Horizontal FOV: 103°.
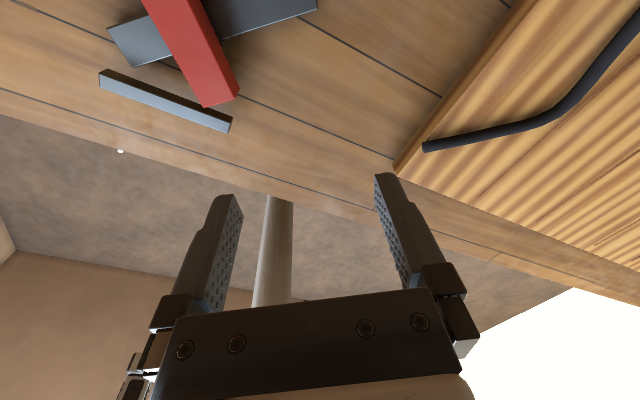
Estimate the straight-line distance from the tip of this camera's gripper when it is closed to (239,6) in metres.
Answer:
0.246

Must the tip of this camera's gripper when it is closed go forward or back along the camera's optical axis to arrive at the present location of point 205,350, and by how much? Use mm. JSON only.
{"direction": "back", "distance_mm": 68}

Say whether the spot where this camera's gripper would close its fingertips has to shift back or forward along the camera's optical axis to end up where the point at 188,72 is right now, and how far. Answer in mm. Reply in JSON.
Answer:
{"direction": "forward", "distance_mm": 135}

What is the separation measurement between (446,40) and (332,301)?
0.357m

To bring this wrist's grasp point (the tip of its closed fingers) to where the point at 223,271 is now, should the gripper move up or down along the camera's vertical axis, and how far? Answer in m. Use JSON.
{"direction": "down", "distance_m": 0.030}

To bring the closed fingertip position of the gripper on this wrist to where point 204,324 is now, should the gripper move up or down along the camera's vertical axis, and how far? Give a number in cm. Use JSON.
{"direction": "down", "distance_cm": 3.5}

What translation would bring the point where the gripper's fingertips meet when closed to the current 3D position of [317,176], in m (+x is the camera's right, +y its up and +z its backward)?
(0.003, 0.037, -0.298)

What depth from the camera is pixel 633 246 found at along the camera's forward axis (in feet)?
1.864

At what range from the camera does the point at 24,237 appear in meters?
1.559

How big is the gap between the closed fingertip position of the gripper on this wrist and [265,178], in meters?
0.308

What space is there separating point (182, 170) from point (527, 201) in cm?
138.7

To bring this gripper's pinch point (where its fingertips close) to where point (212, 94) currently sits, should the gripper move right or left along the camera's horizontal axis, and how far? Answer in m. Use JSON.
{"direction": "left", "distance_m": 0.111}

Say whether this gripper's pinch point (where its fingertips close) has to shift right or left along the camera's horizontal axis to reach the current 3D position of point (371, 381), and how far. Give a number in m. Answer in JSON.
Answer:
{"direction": "right", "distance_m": 0.018}

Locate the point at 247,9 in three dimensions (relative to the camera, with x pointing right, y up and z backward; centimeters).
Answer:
(-7.4, 19.5, -26.2)

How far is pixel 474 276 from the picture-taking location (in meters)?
2.194

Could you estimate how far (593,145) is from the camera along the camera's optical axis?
1.251 ft

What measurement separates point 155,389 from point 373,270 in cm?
209.9

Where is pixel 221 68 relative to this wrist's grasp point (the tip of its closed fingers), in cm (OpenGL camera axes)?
(-9.6, 13.5, -13.6)

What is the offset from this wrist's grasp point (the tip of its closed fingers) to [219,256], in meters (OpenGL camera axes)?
(-0.032, -0.024, 0.030)

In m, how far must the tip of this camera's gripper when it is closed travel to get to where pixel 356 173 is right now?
0.310
